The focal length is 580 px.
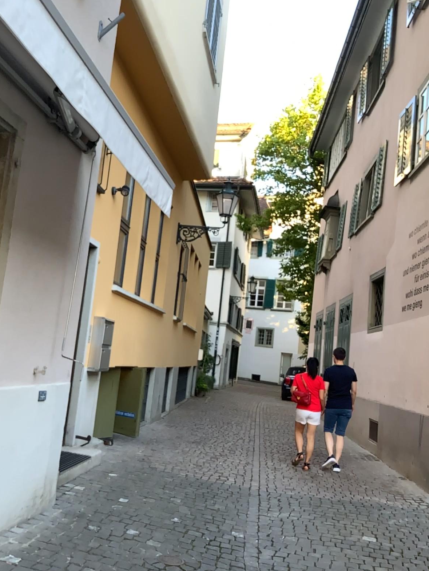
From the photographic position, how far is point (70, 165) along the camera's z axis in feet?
15.0

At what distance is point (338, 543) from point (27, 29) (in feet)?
13.8

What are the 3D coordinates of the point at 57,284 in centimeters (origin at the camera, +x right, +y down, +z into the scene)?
(-122, 0, 449)

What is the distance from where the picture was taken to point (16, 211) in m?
3.80

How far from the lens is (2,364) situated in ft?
12.4

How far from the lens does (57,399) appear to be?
454 centimetres

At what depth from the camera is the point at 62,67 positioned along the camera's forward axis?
2.46m

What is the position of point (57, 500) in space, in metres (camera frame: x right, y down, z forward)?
(-1.27, 1.73, 4.68)

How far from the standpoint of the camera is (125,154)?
3.38 metres

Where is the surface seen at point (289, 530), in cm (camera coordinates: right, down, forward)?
(61, 200, 479)

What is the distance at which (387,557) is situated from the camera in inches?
175

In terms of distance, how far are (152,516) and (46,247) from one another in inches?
90.3

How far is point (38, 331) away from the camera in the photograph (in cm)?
427

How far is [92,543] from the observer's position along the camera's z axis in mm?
3915
